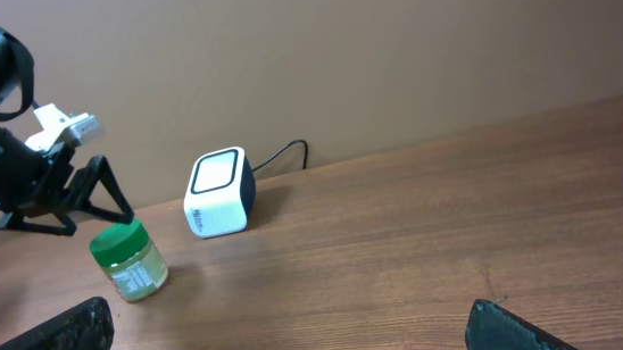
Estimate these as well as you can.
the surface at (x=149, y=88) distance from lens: 61.5 cm
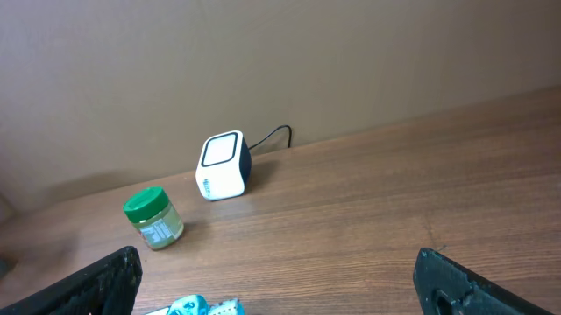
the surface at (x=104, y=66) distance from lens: 62.7 cm
